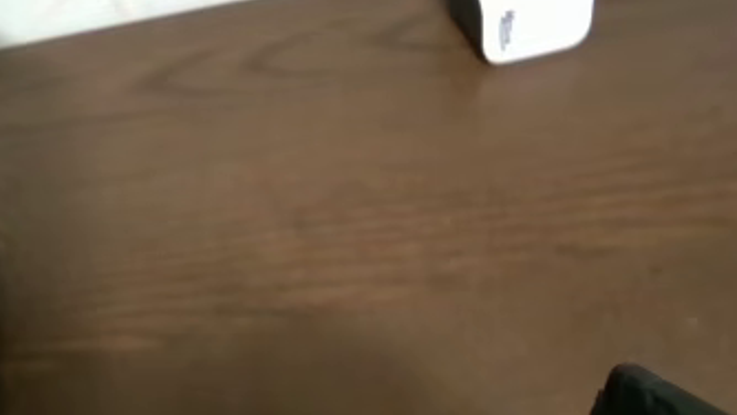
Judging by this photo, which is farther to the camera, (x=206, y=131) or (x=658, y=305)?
(x=206, y=131)

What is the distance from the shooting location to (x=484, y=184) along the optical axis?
1.629ft

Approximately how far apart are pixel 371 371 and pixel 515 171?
0.179 m

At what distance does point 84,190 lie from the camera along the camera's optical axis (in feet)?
1.631

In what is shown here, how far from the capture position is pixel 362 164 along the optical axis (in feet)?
1.674

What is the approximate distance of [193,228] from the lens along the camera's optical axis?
1.553 feet

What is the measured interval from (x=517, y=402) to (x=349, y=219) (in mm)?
151

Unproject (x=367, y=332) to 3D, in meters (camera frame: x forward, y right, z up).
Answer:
(0.424, -0.003, -0.071)

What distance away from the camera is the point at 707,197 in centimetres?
48.8

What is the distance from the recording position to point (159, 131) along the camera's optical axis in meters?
0.536

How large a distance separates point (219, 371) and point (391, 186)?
0.173 metres

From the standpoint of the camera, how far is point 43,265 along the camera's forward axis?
1.490 feet

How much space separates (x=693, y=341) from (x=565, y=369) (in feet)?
0.233

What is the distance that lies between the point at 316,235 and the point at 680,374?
213 mm

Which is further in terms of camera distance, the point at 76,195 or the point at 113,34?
the point at 113,34

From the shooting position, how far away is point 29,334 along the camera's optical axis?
0.420 m

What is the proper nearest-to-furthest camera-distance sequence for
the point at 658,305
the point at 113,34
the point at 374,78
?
the point at 658,305 → the point at 374,78 → the point at 113,34

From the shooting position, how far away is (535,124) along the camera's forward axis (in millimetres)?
534

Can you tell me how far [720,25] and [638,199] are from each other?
20.9cm

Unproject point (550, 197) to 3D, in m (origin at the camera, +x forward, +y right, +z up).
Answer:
(0.489, 0.114, 0.008)

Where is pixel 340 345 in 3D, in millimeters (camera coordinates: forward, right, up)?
(418, -18, -78)

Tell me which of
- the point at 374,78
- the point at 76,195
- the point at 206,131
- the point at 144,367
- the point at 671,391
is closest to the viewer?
the point at 671,391
